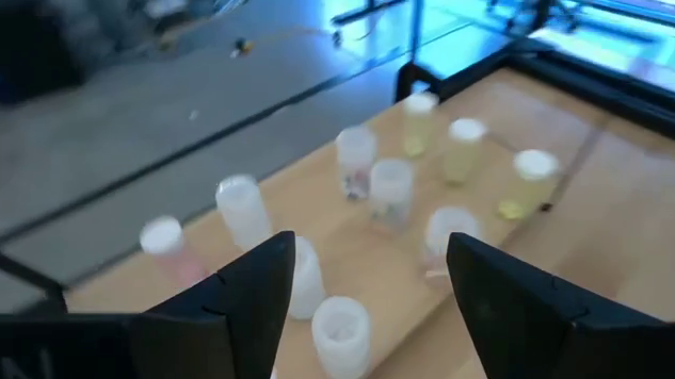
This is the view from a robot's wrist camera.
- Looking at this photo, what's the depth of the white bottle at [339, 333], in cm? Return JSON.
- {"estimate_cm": 19.0}
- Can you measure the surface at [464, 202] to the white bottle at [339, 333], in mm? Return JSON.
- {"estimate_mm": 181}
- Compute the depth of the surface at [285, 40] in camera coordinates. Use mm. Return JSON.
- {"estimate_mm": 2636}
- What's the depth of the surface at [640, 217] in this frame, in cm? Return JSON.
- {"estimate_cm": 34.8}
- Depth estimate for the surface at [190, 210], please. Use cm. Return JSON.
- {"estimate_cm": 154.4}
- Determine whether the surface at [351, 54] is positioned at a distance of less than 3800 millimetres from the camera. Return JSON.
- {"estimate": true}
